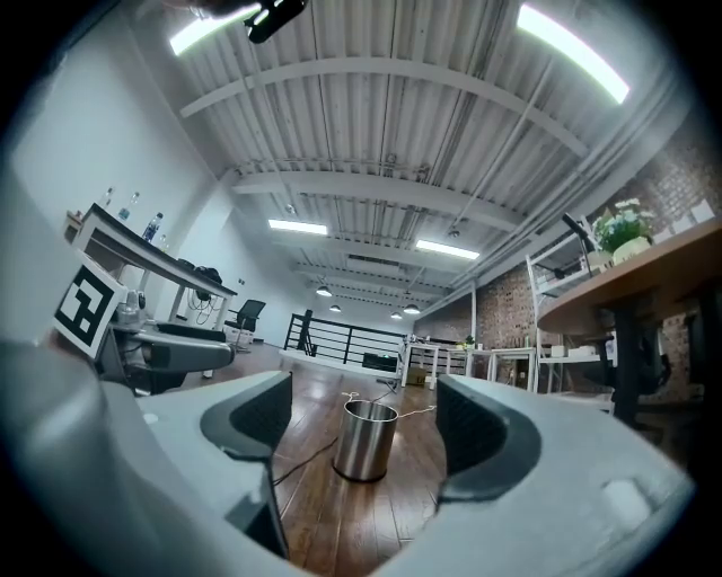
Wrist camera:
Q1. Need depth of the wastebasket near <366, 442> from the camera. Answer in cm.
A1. 50.7

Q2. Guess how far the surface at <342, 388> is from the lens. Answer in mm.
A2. 1917

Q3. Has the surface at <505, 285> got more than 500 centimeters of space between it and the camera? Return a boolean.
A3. false

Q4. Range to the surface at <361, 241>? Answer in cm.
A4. 413.0

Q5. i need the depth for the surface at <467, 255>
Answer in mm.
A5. 2808

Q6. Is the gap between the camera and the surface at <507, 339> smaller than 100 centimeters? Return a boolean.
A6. false

